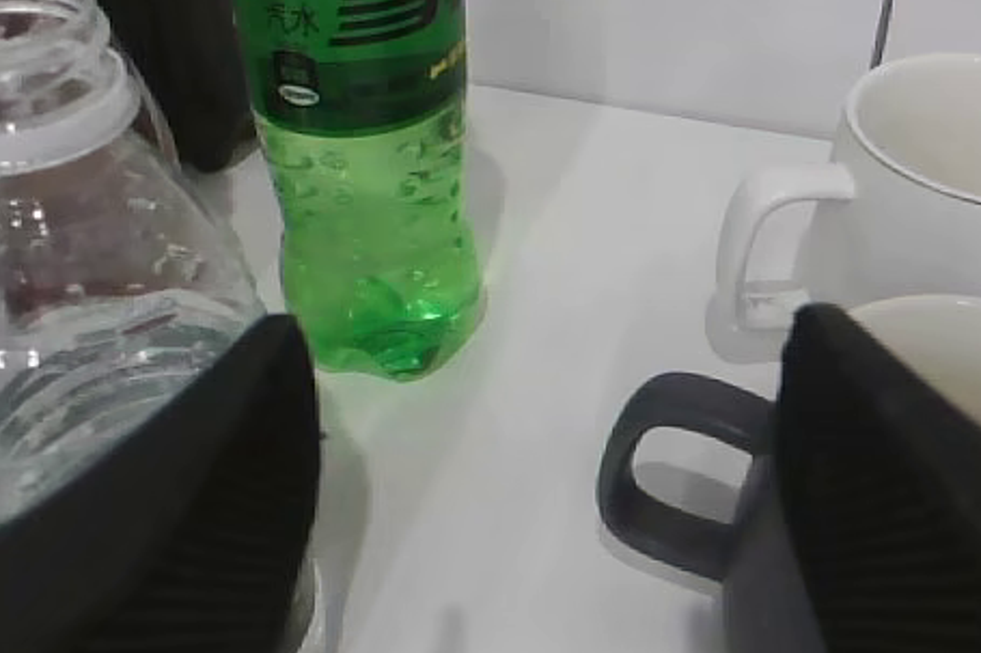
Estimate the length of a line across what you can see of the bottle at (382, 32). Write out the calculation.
Actual size ≈ 5.4 cm
Opposite edges: (244, 41), (462, 28)
Size in pixels = sqrt((462 - 244)^2 + (41 - 28)^2) = 218 px
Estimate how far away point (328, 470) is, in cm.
28.9
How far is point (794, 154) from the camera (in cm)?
43.2
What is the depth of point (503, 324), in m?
0.340
